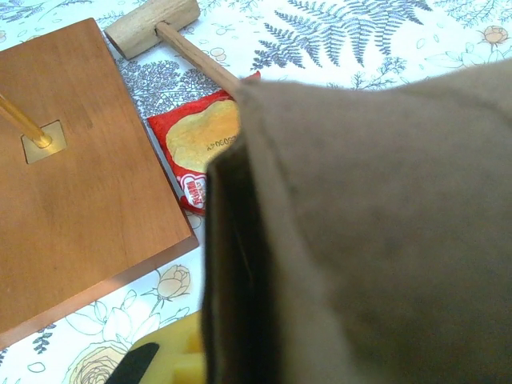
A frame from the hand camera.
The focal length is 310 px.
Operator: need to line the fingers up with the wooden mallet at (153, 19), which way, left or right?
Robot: Going by the photo, left.
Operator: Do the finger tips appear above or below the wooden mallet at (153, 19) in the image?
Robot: In the image, the finger tips are below the wooden mallet at (153, 19).
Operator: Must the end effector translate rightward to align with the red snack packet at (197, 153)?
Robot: No
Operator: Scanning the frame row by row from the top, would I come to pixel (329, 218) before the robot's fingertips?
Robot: Yes.
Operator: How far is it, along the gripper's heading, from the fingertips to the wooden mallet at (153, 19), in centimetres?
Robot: About 19.7 centimetres.
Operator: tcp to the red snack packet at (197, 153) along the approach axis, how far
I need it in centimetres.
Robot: Close to 9.8 centimetres.
